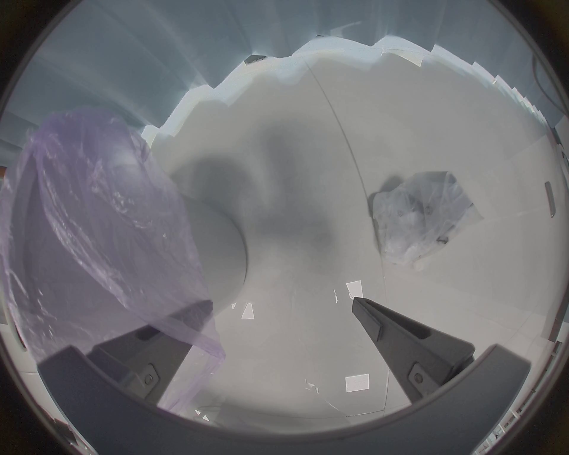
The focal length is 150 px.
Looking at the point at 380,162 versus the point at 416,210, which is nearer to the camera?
the point at 416,210

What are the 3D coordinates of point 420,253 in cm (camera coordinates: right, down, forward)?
(14.6, 2.7, 12.8)

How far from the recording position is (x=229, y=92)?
0.26 m

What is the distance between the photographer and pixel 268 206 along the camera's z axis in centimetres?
22.0

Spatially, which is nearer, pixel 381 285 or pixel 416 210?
pixel 416 210

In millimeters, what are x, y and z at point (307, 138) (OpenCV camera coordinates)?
(36, -134, 208)

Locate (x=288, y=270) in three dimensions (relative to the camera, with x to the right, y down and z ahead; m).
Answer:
(0.007, 0.059, 0.208)

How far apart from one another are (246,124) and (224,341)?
389 millimetres

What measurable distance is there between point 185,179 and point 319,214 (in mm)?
267

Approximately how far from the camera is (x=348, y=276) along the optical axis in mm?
186

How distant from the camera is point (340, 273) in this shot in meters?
0.19

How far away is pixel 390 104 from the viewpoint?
0.569ft

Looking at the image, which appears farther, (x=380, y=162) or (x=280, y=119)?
(x=280, y=119)

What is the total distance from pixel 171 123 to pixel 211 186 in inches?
11.51

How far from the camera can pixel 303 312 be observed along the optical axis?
0.20 m

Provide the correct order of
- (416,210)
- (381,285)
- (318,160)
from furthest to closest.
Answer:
(318,160)
(381,285)
(416,210)

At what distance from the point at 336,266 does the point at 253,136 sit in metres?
0.24

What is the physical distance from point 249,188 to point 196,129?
0.22 meters

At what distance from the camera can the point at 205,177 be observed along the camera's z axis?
25.4 cm

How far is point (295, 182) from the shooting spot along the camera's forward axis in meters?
0.21

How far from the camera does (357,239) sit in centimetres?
18.6

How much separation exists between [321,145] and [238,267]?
20.7cm

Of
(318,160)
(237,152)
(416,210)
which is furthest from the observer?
(237,152)
